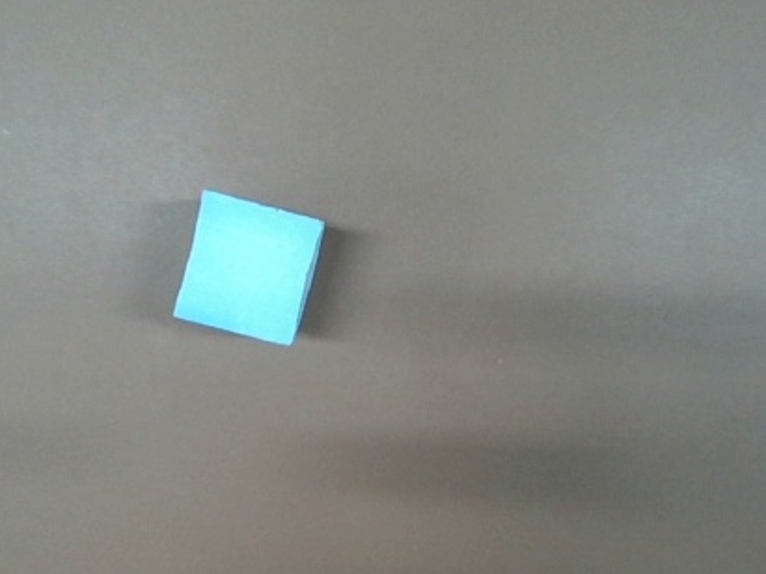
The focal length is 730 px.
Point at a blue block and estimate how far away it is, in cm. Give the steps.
Pixel: (248, 273)
Opposite edges: (233, 332), (264, 207)
Apparent size = sqrt((264 - 233)^2 + (332 - 207)^2) = 129 px
Actual size ≈ 5.9 cm
Distance = focal length * actual size / apparent size = 730 * 5.9 / 129 = 33.4 cm
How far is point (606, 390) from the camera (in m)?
0.406
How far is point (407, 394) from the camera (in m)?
0.407
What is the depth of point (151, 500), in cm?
41.7
